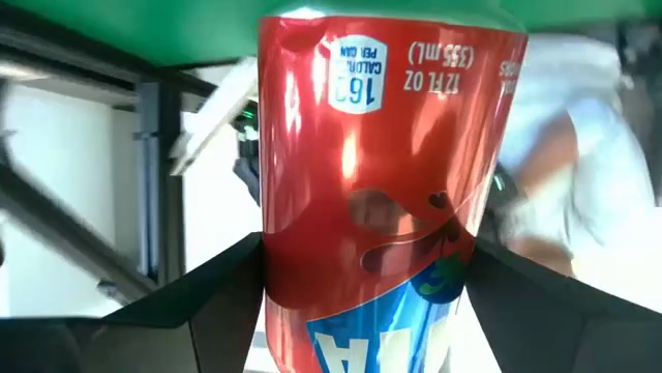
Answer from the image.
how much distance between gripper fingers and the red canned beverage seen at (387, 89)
approx. 6.1 centimeters

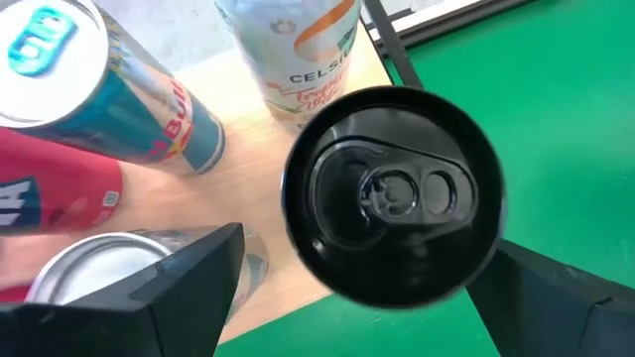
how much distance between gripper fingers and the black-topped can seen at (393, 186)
approx. 3.1 centimeters

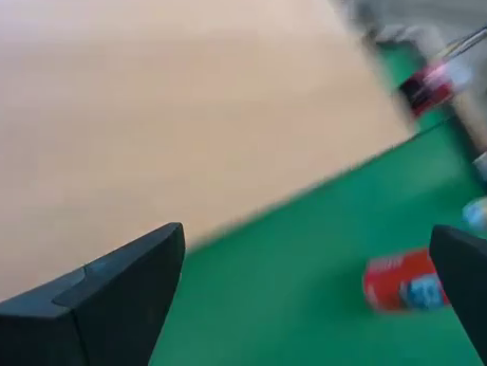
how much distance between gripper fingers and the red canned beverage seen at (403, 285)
approx. 28.5 centimeters

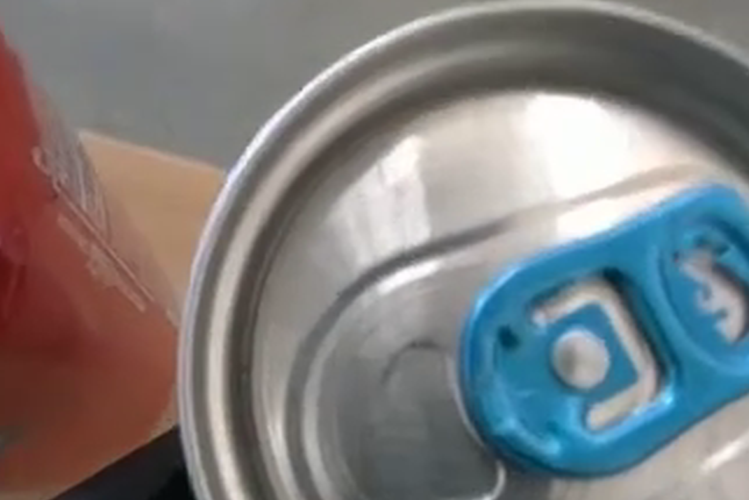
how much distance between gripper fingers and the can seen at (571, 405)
approx. 4.4 centimeters

